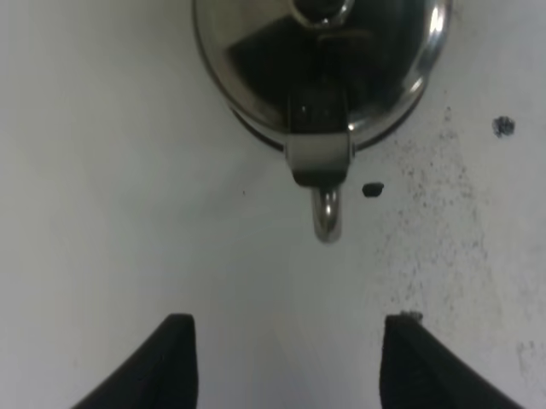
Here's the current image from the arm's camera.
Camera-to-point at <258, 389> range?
Approximately 25.5 cm
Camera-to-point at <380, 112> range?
Approximately 15.5 cm
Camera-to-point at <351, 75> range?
Approximately 14.6 cm
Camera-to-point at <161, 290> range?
Approximately 25.3 cm
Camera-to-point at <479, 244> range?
Approximately 23.5 cm
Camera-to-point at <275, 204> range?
Approximately 24.2 cm
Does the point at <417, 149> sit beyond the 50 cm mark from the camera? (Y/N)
N
